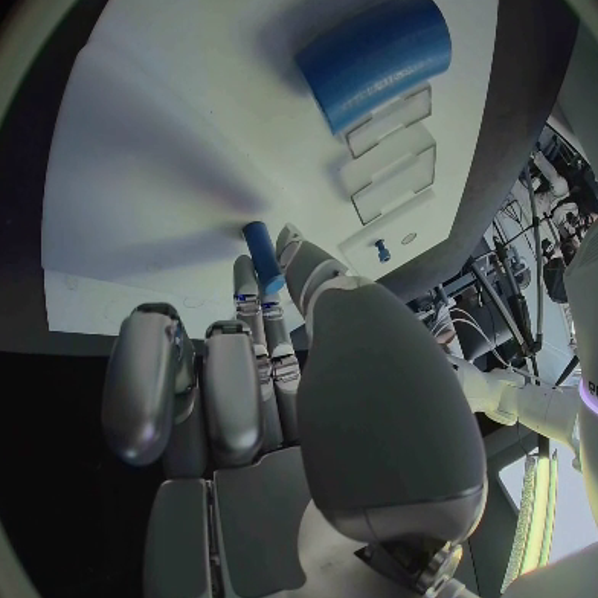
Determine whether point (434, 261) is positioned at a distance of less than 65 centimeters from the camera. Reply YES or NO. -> YES.
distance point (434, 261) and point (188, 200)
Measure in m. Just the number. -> 0.436
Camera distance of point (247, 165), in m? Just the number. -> 0.108
